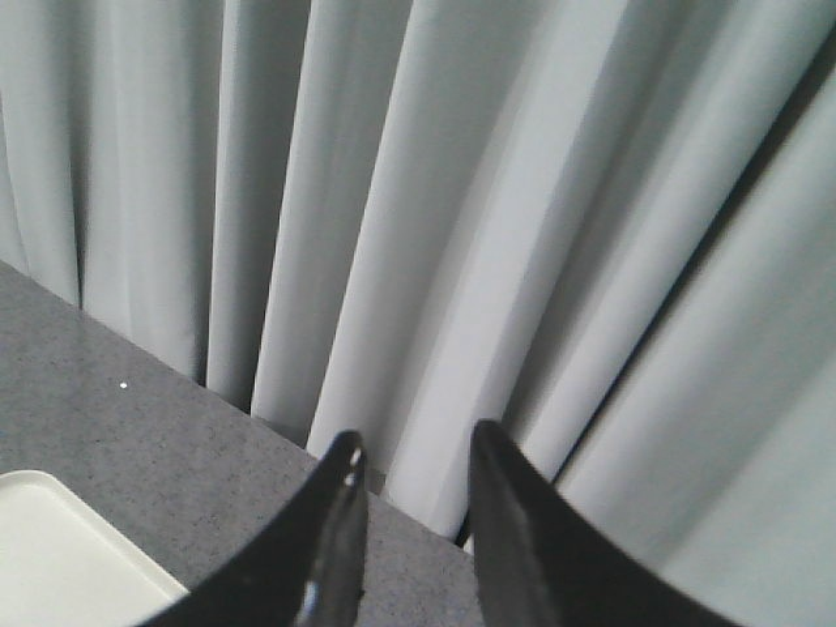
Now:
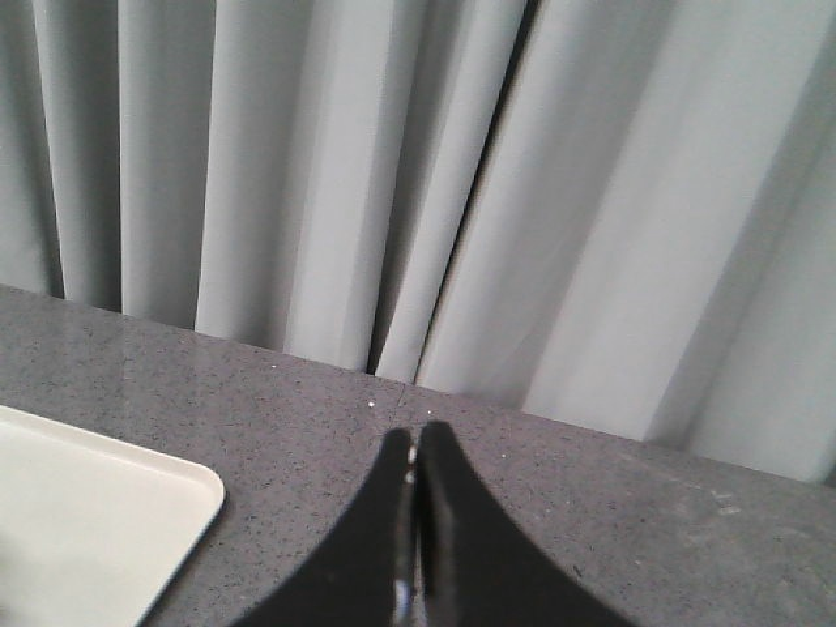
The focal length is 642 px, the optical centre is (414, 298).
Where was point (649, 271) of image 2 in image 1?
[802, 556]
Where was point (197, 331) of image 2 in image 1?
[307, 451]
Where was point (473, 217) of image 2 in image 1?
[595, 439]
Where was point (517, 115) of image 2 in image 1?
[665, 357]
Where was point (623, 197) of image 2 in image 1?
[786, 463]
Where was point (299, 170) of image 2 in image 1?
[427, 334]
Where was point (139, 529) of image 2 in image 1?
out of view
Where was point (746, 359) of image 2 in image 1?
out of view
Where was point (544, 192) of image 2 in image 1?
[684, 437]
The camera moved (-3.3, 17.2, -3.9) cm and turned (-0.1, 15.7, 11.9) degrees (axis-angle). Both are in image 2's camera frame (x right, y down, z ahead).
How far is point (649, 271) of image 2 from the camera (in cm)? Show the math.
In image 1: (802, 556)
Lens distortion: small
Without the rotation = (802, 556) rotated by (0.1, -15.7, -11.9) degrees = (630, 465)
Shift in y = 465 − 271 = 194 px
Pixels from centre = 465 − 298 = 167 px
Depth = (focal length × move down − pixels from centre × move ahead) ÷ shift = (642 × 17.2 − 167 × (-3.9)) ÷ 194 = (11042.4 − (-651.3)) ÷ 194 = 11693.7 ÷ 194 = 60.3 cm
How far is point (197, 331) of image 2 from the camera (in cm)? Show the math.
In image 1: (307, 451)
Lens distortion: small
Without the rotation = (307, 451) rotated by (0.1, -15.7, -11.9) degrees = (152, 502)
Shift in y = 502 − 331 = 171 px
Pixels from centre = 502 − 298 = 204 px
Depth = (focal length × move down − pixels from centre × move ahead) ÷ shift = (642 × 17.2 − 204 × (-3.9)) ÷ 171 = (11042.4 − (-795.6)) ÷ 171 = 11838 ÷ 171 = 69.2 cm
